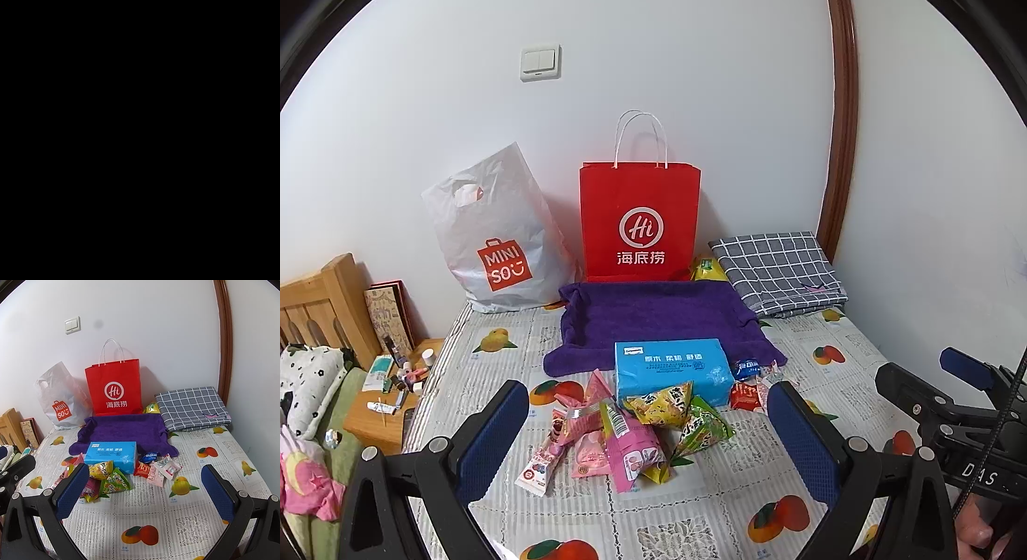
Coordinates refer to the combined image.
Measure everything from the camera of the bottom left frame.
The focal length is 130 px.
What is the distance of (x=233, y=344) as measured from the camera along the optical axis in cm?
48.7

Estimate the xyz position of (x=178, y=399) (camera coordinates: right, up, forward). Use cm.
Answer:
(18.5, 10.1, 62.2)

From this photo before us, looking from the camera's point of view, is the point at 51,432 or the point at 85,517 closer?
the point at 85,517

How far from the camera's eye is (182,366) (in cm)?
62.8

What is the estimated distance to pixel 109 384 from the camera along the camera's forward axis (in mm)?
534

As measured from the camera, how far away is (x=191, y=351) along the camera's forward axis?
0.587m

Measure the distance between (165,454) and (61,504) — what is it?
0.388 meters

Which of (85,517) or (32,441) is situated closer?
(85,517)

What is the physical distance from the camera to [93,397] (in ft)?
1.856

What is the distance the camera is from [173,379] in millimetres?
662

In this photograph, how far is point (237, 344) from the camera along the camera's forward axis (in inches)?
18.06

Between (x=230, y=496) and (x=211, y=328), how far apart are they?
0.777m

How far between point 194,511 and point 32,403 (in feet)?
3.417

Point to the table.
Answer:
(218, 452)

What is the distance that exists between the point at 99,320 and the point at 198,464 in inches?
29.52

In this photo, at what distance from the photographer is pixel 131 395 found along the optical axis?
0.564m

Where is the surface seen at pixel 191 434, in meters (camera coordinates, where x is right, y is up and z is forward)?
(0.207, -0.058, 0.505)

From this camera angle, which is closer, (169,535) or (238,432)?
(169,535)
